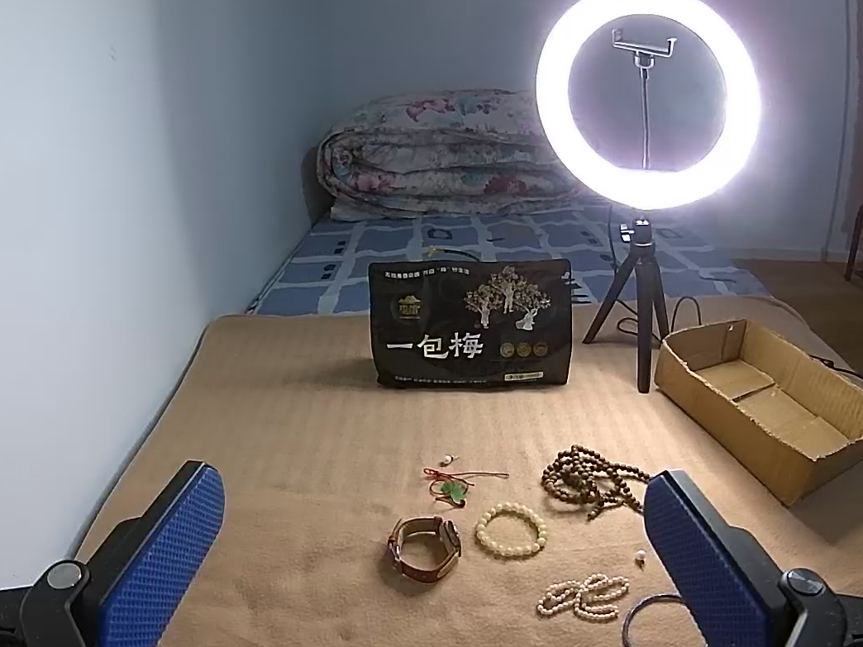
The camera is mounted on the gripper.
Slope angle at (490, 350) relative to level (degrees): 71 deg
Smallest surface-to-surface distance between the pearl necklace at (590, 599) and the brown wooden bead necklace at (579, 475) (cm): 7 centimeters
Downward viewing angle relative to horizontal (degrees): 27 deg
